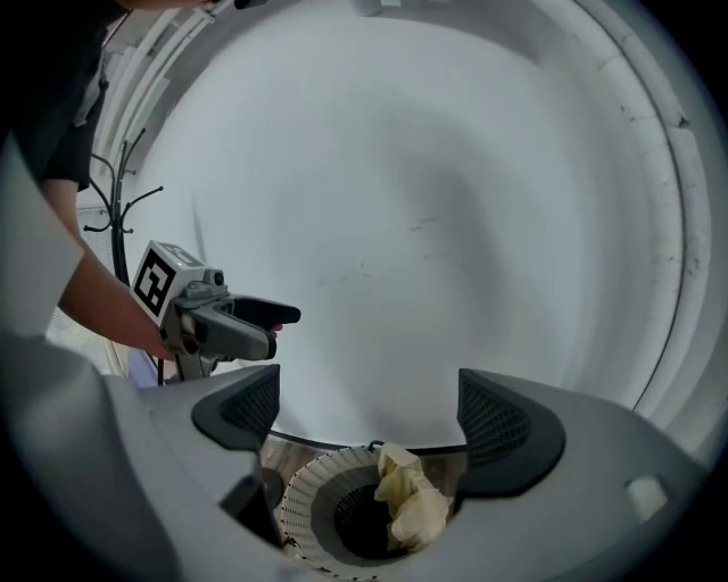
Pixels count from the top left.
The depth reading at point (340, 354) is 0.559 meters.
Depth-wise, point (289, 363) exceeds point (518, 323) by 0.234 meters.
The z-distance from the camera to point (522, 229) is 0.343 meters.
